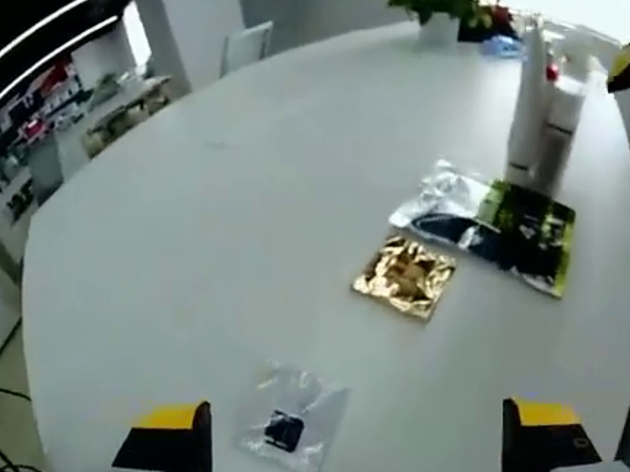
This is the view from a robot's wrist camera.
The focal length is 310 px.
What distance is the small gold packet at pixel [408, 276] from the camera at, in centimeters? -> 23.4 cm
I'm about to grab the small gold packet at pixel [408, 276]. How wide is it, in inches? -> 2.4 in
